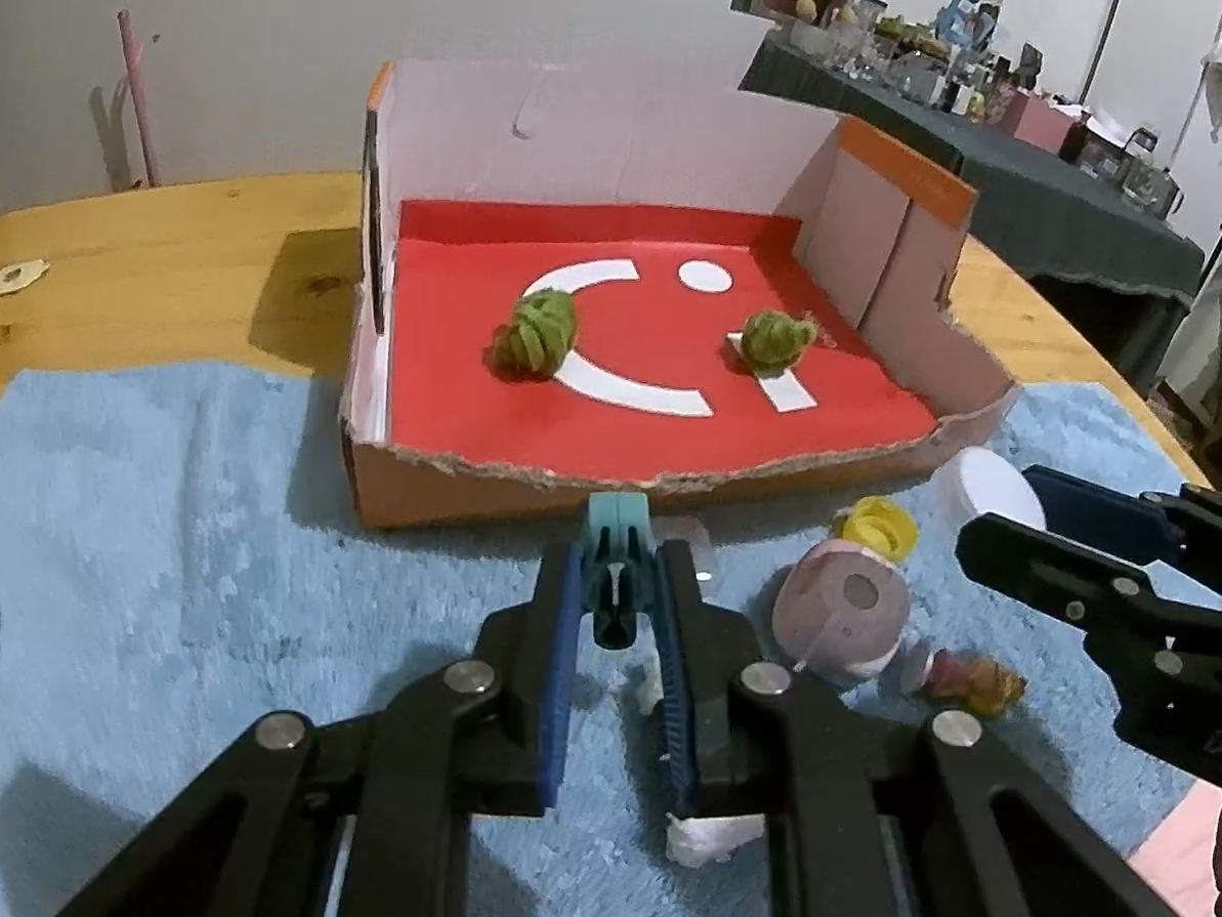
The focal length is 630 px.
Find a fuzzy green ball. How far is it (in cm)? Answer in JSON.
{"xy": [532, 347], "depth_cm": 26.0}
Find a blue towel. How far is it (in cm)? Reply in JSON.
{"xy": [162, 537], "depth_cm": 17.7}
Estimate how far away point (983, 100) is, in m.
1.167
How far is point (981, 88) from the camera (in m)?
1.153
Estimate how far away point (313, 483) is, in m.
0.213
